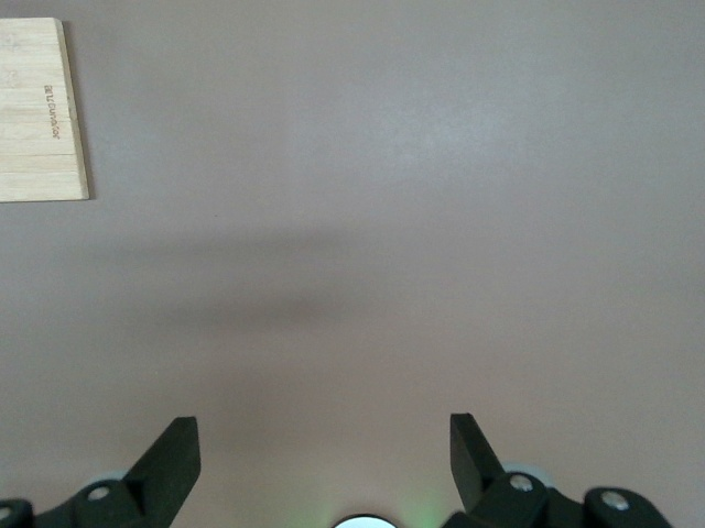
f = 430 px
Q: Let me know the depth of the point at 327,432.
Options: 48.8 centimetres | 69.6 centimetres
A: 69.6 centimetres
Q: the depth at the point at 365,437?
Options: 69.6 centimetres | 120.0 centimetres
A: 69.6 centimetres
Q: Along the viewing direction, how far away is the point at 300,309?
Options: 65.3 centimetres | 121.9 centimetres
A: 65.3 centimetres
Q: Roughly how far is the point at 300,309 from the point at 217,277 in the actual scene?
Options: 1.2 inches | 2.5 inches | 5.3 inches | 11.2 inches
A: 5.3 inches
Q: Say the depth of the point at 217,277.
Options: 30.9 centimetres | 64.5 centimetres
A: 64.5 centimetres
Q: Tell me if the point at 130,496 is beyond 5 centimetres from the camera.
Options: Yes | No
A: Yes
